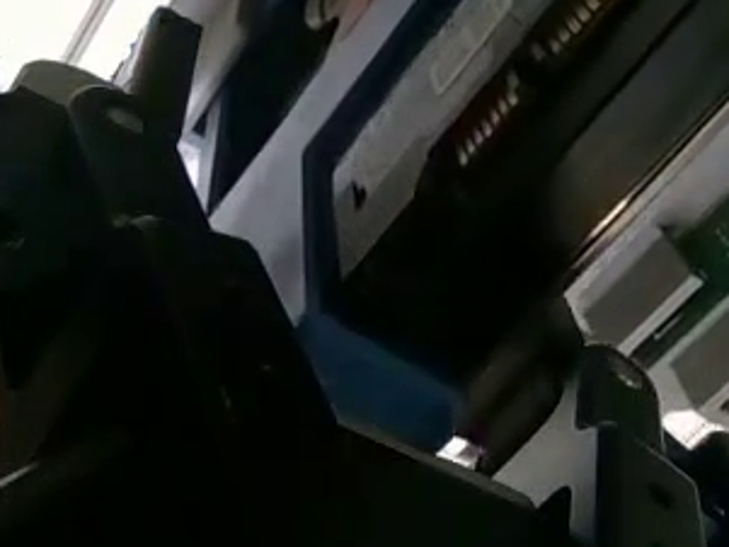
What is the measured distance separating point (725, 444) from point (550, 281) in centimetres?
3.2

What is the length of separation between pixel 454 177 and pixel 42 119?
4.5cm

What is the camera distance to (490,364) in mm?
105

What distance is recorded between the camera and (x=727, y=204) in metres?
0.268

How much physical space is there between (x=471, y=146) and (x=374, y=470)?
3.5cm

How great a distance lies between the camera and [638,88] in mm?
91

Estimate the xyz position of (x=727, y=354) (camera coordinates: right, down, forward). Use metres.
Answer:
(0.104, 0.023, 0.285)

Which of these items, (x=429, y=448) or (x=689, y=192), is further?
(x=689, y=192)

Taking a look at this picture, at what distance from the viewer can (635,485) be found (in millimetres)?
94

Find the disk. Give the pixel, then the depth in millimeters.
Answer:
(589, 22), 89 millimeters

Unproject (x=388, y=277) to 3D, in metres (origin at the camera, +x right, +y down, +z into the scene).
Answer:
(0.002, 0.000, 0.102)

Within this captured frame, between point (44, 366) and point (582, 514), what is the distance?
53 millimetres

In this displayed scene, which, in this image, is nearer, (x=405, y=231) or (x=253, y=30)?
(x=405, y=231)

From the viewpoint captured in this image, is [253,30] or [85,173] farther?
[253,30]

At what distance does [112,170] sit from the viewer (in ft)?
0.319

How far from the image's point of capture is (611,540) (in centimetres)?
8.5

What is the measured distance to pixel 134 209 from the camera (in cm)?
9.4

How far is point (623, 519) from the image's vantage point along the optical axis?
8.8 centimetres
